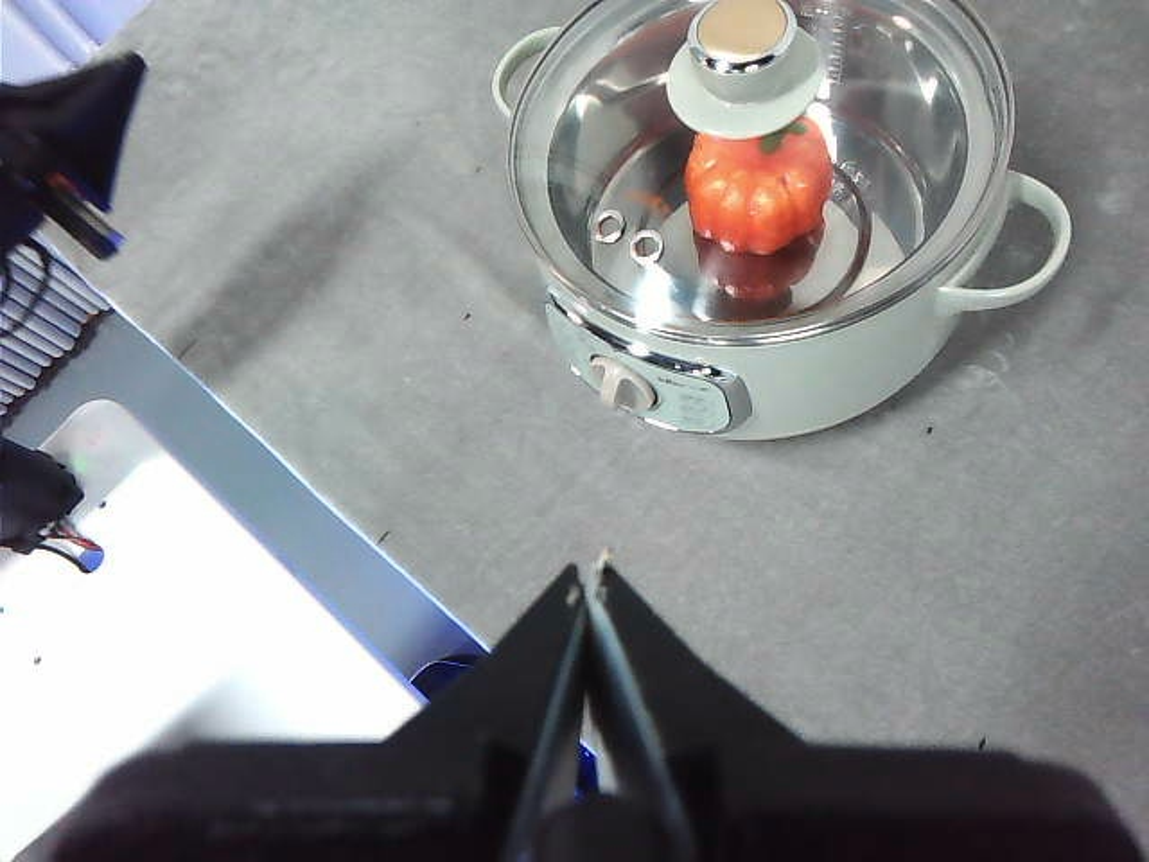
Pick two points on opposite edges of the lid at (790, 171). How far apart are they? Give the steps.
Actual size ≈ 23.3 cm
Edge pixels: (510, 171), (1004, 171)
Size in the image = 1004 − 510 = 494 px
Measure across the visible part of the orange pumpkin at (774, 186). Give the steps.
Actual size ≈ 7.6 cm
Edge pixels: (689, 200), (833, 178)
Size in the image = √((833 − 689)² + (200 − 178)²) = 146 px
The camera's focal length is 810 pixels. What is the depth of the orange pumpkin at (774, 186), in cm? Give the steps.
Depth = focal length × actual size ÷ size in the image = 810 × 7.6 ÷ 146 = 42.2 cm
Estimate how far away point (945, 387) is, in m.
0.467
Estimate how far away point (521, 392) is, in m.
0.520
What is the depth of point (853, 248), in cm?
48.6
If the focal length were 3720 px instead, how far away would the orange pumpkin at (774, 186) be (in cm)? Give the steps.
Depth = focal length × actual size ÷ size in the image = 3720 × 7.6 ÷ 146 = 193.6 cm
